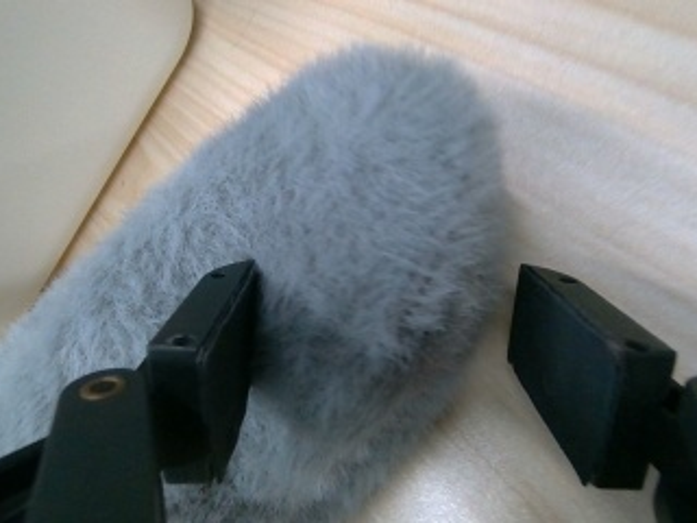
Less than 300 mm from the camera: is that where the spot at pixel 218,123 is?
yes
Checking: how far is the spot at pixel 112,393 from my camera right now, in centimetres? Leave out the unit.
6.4
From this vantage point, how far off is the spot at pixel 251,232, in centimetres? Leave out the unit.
9.9
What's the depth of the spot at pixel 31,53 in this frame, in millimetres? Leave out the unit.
163
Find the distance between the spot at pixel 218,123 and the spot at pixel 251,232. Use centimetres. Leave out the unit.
10.9
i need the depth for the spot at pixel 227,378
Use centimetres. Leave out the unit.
7.7
